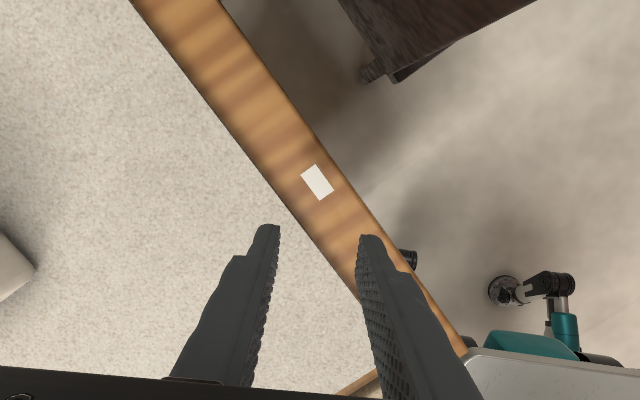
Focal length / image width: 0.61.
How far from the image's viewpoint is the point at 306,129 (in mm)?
420

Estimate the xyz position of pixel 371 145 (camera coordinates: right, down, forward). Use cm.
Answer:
(14.9, -15.8, 114.1)

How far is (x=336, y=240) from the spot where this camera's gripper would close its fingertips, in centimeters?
24.2

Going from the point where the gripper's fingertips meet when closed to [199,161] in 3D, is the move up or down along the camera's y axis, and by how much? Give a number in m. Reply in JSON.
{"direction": "up", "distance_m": 0.067}

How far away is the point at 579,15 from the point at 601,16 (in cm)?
6.1

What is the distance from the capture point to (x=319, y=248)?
17.52 inches

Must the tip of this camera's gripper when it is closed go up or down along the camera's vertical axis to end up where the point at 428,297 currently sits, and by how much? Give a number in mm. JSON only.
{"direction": "down", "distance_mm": 88}

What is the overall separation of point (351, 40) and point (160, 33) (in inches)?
30.42

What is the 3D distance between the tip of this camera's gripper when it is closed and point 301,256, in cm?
23.5

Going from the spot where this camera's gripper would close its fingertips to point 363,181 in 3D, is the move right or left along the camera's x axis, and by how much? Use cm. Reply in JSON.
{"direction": "right", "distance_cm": 12.9}

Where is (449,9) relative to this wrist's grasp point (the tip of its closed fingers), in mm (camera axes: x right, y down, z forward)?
(98, -170, 89)

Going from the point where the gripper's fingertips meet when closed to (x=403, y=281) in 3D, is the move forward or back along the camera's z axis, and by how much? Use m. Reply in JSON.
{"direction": "back", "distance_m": 0.055}

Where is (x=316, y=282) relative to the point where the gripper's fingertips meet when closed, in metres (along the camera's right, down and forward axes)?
(-0.003, 0.066, 0.239)

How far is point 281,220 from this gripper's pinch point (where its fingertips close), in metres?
0.226

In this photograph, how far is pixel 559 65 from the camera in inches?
43.30

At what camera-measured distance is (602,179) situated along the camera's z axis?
46.11 inches

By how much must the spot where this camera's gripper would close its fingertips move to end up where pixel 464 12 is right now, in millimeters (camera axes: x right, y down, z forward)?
(103, -159, 72)

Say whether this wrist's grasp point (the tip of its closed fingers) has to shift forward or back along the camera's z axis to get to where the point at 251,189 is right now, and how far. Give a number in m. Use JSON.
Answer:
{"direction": "forward", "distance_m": 0.215}

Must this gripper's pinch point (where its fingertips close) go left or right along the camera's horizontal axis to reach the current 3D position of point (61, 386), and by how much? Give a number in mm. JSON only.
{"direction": "left", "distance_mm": 44}

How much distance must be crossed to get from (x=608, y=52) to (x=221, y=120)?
1.178 metres
